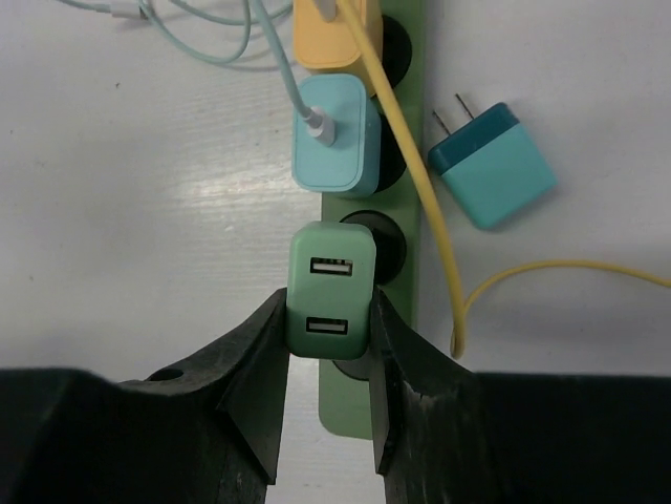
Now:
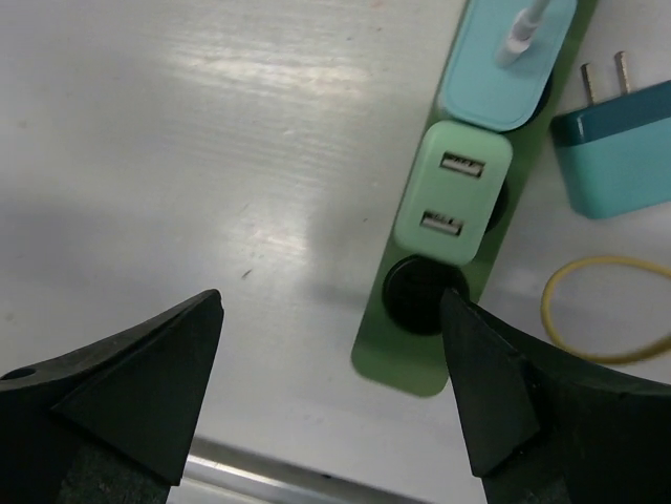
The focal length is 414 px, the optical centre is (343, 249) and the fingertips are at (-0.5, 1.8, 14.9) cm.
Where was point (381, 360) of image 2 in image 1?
[344, 413]
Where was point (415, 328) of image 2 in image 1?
[359, 373]
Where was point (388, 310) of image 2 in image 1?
[337, 365]
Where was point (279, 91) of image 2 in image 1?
[214, 199]
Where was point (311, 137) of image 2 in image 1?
[246, 227]
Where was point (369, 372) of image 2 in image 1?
[335, 427]
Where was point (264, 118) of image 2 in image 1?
[207, 222]
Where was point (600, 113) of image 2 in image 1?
[449, 142]
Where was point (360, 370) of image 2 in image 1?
[327, 427]
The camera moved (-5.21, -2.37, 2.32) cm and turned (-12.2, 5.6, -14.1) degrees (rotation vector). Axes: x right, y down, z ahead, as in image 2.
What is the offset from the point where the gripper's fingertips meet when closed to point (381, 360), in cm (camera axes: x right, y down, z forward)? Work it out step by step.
Same point in image 1: (344, 413)
Lens distortion: small
Corrected for the turn = (344, 413) rotated by (12.2, -5.6, 14.1) degrees = (277, 310)
Disparity in x = 277 - 381 = -104 px
Pixels from centre = 277 - 343 = -66 px
Depth = (focal length * move right - pixels from centre * move ahead) / disparity = (414 * (-5.21) - (-66) * 2.32) / (-104) = (-2156.94 - (-153.12)) / (-104) = -2003.82 / (-104) = 19.3 cm
Right of the camera = (x - centre x) * depth / focal length = (381 - 343) * 19.3 / 414 = 1.8 cm
Down from the camera = (y - centre y) * depth / focal length = (360 - 249) * 19.3 / 414 = 5.2 cm
From the fingertips = (right, down, depth) - fingertips = (1.8, 5.2, 19.3) - (-0.5, 1.8, 14.9) = (2.3, 3.4, 4.4) cm
Between the fingers? no
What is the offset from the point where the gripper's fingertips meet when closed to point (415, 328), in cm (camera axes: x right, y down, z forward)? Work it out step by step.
Same point in image 1: (359, 373)
Lens distortion: small
Corrected for the turn = (359, 373) rotated by (12.2, -5.6, 14.1) degrees = (300, 278)
Disparity in x = 300 - 415 = -115 px
Pixels from centre = 300 - 343 = -43 px
Depth = (focal length * move right - pixels from centre * move ahead) / disparity = (414 * (-5.21) - (-43) * 2.32) / (-115) = (-2156.94 - (-99.76)) / (-115) = -2057.18 / (-115) = 17.9 cm
Right of the camera = (x - centre x) * depth / focal length = (415 - 343) * 17.9 / 414 = 3.1 cm
Down from the camera = (y - centre y) * depth / focal length = (328 - 249) * 17.9 / 414 = 3.4 cm
From the fingertips = (right, down, depth) - fingertips = (3.1, 3.4, 17.9) - (-0.5, 1.8, 14.9) = (3.6, 1.6, 3.0) cm
Between the fingers? no
